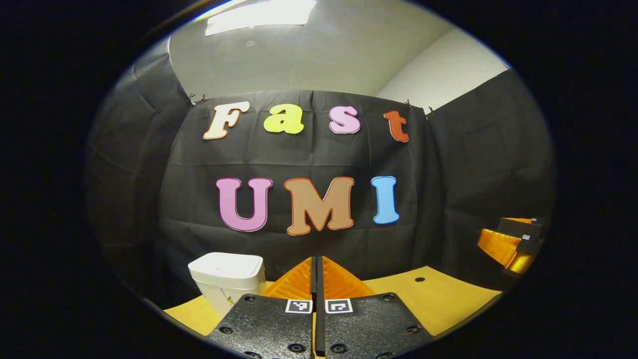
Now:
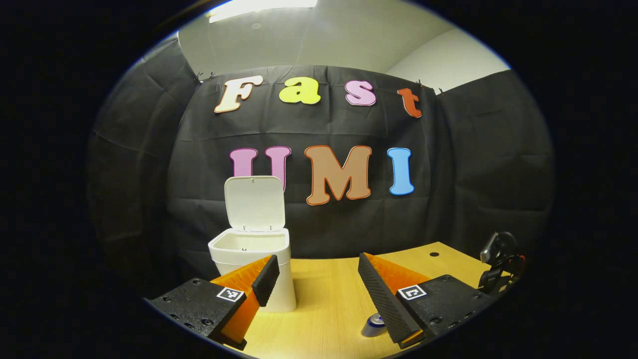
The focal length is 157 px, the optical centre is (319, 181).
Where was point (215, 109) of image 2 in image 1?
[204, 136]
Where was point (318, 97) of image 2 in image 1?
[301, 127]
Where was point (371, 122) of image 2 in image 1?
[354, 151]
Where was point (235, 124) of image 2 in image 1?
[221, 153]
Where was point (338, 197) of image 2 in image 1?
[319, 228]
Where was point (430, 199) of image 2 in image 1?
[417, 225]
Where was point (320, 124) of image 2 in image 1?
[302, 155]
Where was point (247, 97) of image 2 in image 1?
[234, 125]
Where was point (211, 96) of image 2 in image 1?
[201, 121]
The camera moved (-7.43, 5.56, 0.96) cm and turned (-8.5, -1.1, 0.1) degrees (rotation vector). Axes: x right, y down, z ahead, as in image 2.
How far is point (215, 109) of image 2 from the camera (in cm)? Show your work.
In image 1: (204, 136)
Lens distortion: too large to triangulate
Depth by eye ≈ 67.1 cm
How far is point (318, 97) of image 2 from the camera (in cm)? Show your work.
In image 1: (301, 127)
Lens distortion: too large to triangulate
Depth by eye ≈ 72.7 cm
